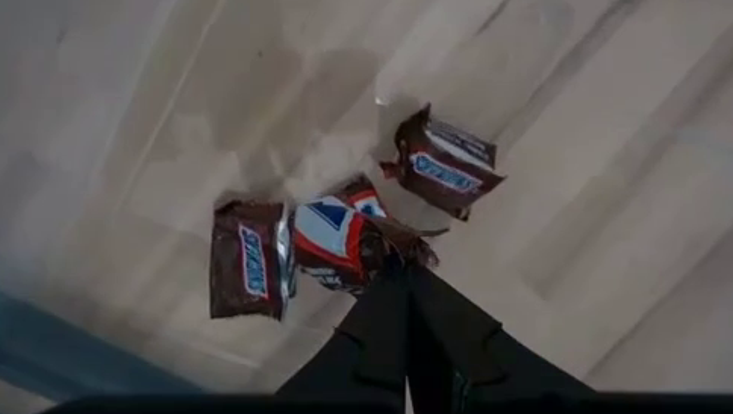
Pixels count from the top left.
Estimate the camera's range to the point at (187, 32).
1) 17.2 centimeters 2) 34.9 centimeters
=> 1)
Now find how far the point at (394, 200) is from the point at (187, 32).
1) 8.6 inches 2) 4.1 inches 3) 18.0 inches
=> 2)
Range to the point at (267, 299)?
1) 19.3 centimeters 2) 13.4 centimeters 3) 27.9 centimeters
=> 1)
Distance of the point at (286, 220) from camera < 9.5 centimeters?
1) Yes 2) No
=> 2)
